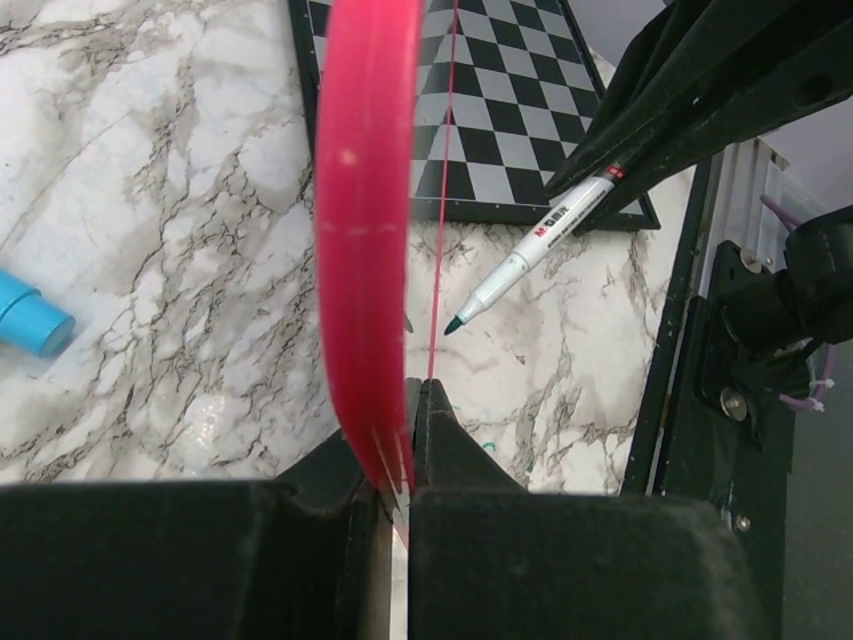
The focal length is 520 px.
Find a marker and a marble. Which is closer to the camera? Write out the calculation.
Marker: pixel (581, 199), depth: about 18.0 cm
Marble: pixel (157, 196), depth: about 31.9 cm
Compare the depths: 18.0 < 31.9
Closer: marker
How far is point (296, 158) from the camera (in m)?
0.371
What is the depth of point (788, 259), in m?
0.421
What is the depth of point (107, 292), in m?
0.287
